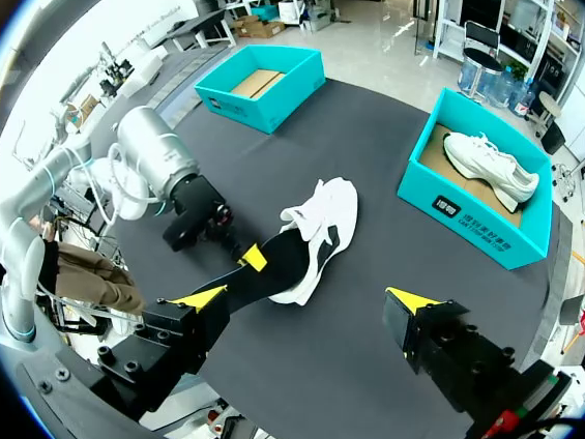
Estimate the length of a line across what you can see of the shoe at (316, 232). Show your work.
True size ~ 24.2 cm
Edges: (307, 301), (323, 183)
Size in the image = sqrt((323 - 307)**2 + (301 - 183)**2) = 119 px
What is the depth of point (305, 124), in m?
0.61
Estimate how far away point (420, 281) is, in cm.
39.8
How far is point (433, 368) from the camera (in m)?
0.05
